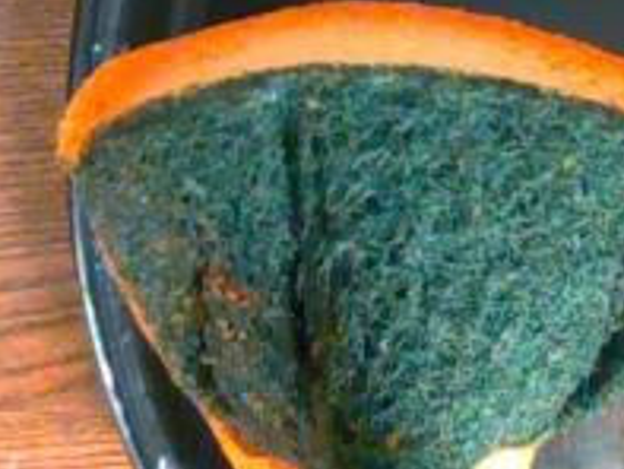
- I want to know how far the point at (331, 204) is from the point at (33, 432). [metres] Reply in plain English.
- The distance is about 0.172 m.
- From the camera's viewpoint, is the point at (64, 213) closer in than the point at (337, 255)?
- No.
- From the camera, how far is the point at (33, 432), in metres? Reply in plain English.
- About 0.230 m from the camera.
